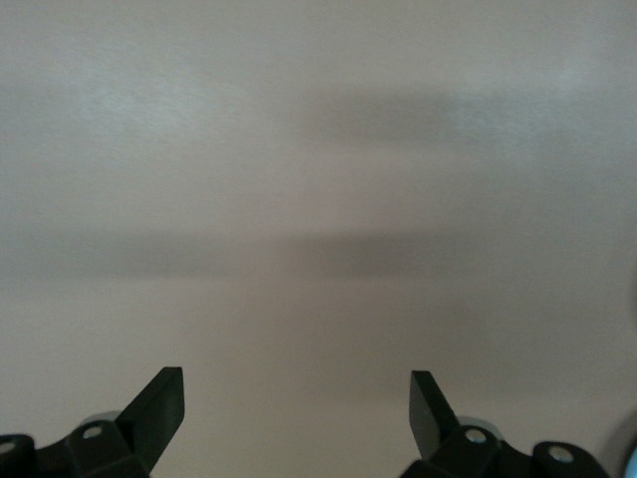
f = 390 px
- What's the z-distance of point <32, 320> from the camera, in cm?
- Roughly 29.8 centimetres.
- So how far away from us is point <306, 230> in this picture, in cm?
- The camera is 28.8 centimetres from point <306, 230>.
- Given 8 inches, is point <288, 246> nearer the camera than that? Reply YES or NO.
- NO
